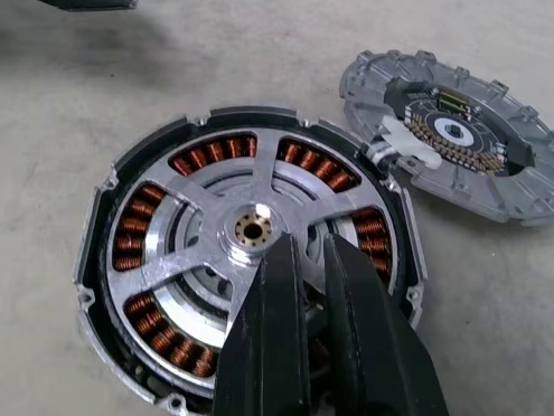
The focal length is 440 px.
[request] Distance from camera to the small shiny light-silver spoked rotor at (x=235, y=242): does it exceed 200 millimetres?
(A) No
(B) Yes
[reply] (A)
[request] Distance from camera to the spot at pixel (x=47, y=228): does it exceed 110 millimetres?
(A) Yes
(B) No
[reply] (A)
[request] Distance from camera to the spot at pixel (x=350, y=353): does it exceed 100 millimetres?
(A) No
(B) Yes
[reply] (A)
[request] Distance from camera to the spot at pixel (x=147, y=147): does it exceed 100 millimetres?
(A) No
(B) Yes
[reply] (B)
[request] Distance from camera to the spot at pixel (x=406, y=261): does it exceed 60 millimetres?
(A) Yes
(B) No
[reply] (A)
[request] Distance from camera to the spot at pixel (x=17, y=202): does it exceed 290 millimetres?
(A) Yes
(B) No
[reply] (B)
